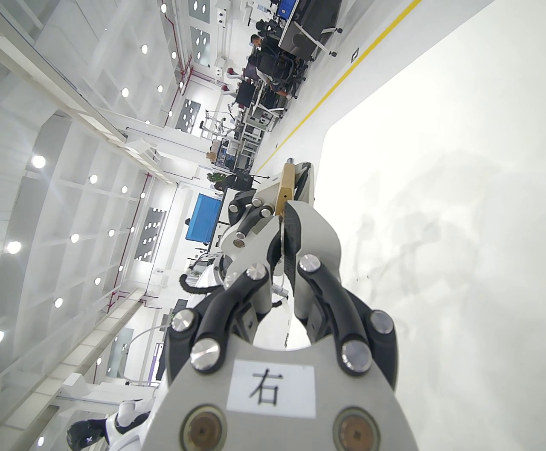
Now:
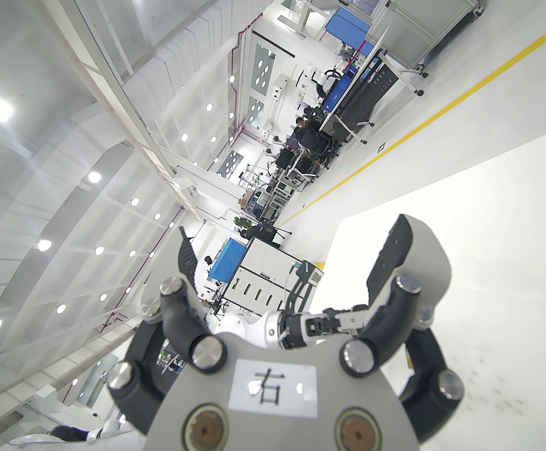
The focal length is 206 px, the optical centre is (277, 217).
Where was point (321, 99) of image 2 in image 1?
[275, 6]
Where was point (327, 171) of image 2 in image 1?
[296, 101]
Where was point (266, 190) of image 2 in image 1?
[233, 137]
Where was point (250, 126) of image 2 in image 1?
[199, 65]
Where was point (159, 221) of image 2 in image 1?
[128, 194]
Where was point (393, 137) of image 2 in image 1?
[369, 37]
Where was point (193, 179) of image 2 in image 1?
[150, 140]
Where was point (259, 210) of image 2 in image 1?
[232, 161]
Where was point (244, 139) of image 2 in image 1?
[196, 83]
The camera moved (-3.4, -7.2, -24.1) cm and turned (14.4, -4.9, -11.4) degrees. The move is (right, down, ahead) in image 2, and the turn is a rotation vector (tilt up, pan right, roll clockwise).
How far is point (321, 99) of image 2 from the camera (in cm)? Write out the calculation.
In image 1: (275, 6)
Lens distortion: too large to triangulate
Estimated depth ≈ 374.6 cm
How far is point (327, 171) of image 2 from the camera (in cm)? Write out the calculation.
In image 1: (296, 101)
Lens distortion: small
Without the rotation = (296, 101) rotated by (-14.4, 4.9, 11.4) degrees = (327, 167)
Disparity in y = 167 - 171 = -4 px, too small to triangulate
Estimated depth ≈ 447.7 cm
